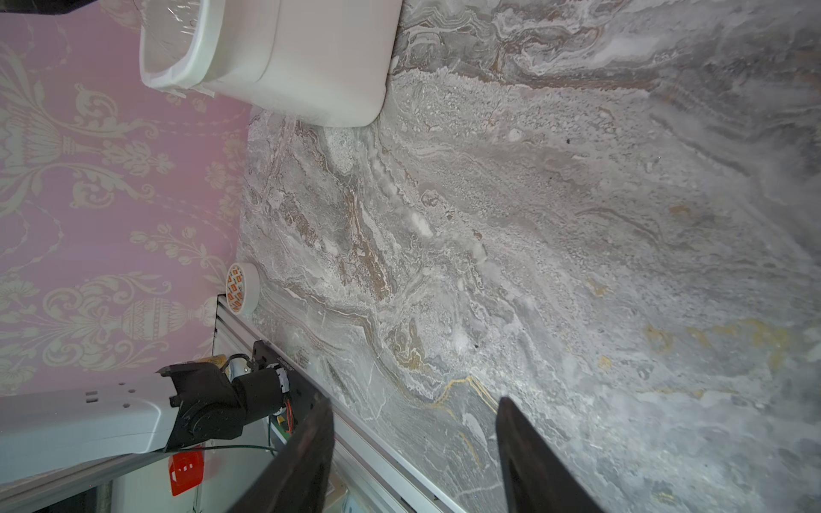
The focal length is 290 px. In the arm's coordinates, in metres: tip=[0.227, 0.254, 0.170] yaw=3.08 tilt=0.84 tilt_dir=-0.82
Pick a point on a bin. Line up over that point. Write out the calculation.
Bin: at (310, 66)
Spot straight below the gripper: (544, 337)
Gap right in the picture: about -0.161 m
Gap up in the picture: about 0.213 m
Picture right, in the arm's axes = (cos(yaw), sin(yaw)) = (cos(3.08), sin(3.08)) = (-0.998, 0.062)
Picture up, in the arm's axes = (-sin(yaw), cos(yaw)) = (-0.062, -0.998)
Move = gap right * picture right + gap up * picture up = -0.161 * (-0.998, 0.062) + 0.213 * (-0.062, -0.998) = (0.147, -0.223) m
Goal = tip + move = (0.227, 0.254) + (0.147, -0.223) = (0.374, 0.031) m
Distance to move = sqrt(0.147^2 + (-0.223)^2) = 0.267 m
Lined up to begin with (within 0.02 m)? 0.267 >= 0.02, so no
